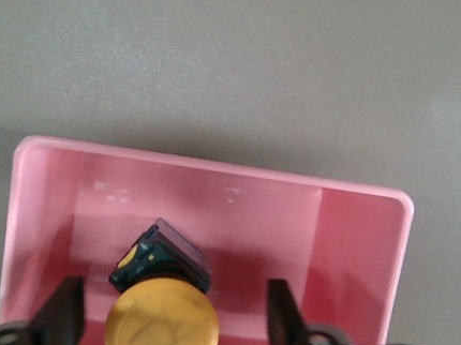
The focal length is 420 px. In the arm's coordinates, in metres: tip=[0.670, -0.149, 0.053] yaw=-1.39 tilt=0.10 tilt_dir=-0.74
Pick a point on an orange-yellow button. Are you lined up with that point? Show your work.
Orange-yellow button: pixel (161, 329)
Going straight down, the gripper lands at: (179, 297)
Error right in the image ≈ -0.006 m
Error up in the image ≈ 0.000 m
Image right, in the arm's axes = (cos(yaw), sin(yaw)) = (cos(-1.39), sin(-1.39)) = (0.180, -0.984)
Image up, in the arm's axes = (-sin(yaw), cos(yaw)) = (0.984, 0.180)
Move = error right × image right + error up × image up = -0.006 × (0.180, -0.984) + 0.000 × (0.984, 0.180) = (-0.001, 0.006) m
Target = tip + move = (0.670, -0.149) + (-0.001, 0.006) = (0.669, -0.143) m
Length of the move = √((-0.001)² + 0.006²) = 0.006 m
Lined up (within 0.02 m)? 0.006 < 0.02, so yes
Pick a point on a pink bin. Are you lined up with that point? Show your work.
Pink bin: pixel (360, 253)
Going straight down, the gripper lands at: (179, 297)
Error right in the image ≈ 0.080 m
Error up in the image ≈ 0.011 m
Image right, in the arm's axes = (cos(yaw), sin(yaw)) = (cos(-1.39), sin(-1.39)) = (0.180, -0.984)
Image up, in the arm's axes = (-sin(yaw), cos(yaw)) = (0.984, 0.180)
Move = error right × image right + error up × image up = 0.080 × (0.180, -0.984) + 0.011 × (0.984, 0.180) = (0.025, -0.077) m
Target = tip + move = (0.670, -0.149) + (0.025, -0.077) = (0.695, -0.226) m
Length of the move = √(0.025² + (-0.077)²) = 0.081 m
Lined up (within 0.02 m)? 0.081 ≥ 0.02, so no
